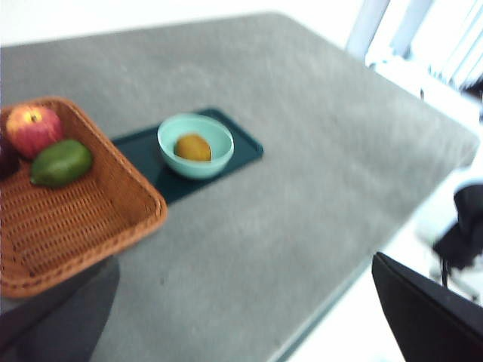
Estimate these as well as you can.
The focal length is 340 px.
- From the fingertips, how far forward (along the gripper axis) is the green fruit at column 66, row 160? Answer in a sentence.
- The green fruit at column 66, row 160 lies ahead of the gripper tips, along the gripper axis, by 13.1 inches.
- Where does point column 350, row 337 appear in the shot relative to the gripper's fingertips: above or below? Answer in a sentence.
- In the shot, point column 350, row 337 is below the gripper's fingertips.
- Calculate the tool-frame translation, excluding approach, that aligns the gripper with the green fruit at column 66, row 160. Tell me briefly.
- Go 9.5 inches left and 2.5 inches down.
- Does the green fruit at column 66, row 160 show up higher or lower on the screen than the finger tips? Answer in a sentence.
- The green fruit at column 66, row 160 is higher in the picture.
